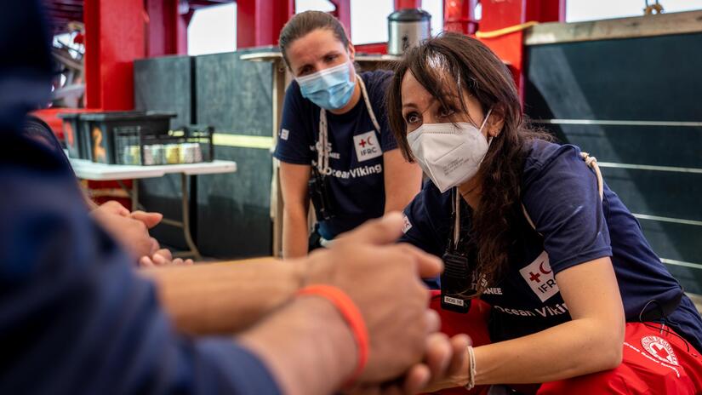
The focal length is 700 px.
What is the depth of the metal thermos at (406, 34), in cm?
468.0
